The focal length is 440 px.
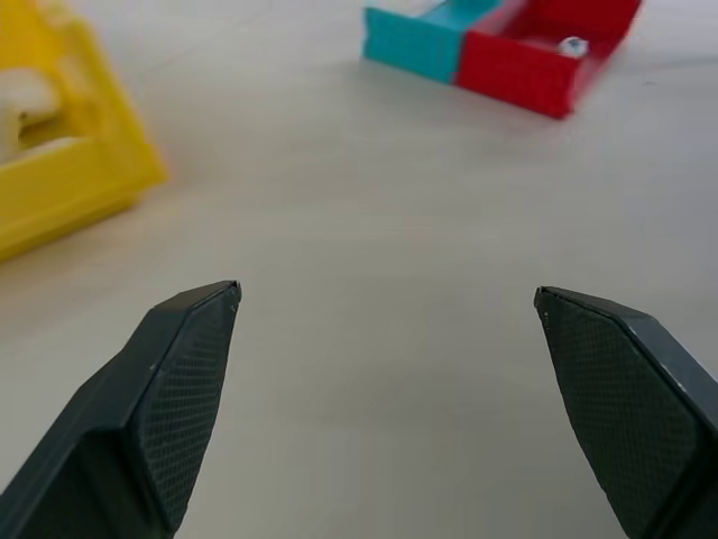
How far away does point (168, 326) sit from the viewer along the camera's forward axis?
7.1 centimetres

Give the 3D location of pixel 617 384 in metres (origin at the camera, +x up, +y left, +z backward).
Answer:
(-0.018, -0.042, -0.071)

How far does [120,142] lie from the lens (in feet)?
0.570

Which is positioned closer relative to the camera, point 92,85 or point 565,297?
point 565,297

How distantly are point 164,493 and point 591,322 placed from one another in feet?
0.247

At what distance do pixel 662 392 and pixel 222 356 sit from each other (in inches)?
2.85

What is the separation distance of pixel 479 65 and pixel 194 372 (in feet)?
0.852

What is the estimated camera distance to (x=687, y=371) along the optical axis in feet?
0.210

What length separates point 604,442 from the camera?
0.073 meters

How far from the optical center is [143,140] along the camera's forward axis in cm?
18.0

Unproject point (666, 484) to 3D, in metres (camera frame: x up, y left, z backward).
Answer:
(-0.030, -0.043, -0.061)

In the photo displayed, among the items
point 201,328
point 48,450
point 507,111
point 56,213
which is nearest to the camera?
point 48,450

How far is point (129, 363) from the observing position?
65 millimetres

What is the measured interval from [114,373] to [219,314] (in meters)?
0.024

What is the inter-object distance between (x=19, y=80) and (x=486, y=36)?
261 mm

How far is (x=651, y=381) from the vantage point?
6.5cm

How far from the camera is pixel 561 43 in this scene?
0.953ft

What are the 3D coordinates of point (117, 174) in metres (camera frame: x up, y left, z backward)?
(0.038, 0.094, -0.174)

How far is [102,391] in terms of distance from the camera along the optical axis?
6.0 cm

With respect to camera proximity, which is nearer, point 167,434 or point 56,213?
point 167,434

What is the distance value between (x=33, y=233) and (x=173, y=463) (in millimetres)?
148

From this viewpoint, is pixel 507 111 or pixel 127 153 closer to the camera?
pixel 127 153

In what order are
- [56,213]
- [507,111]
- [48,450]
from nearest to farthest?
1. [48,450]
2. [56,213]
3. [507,111]
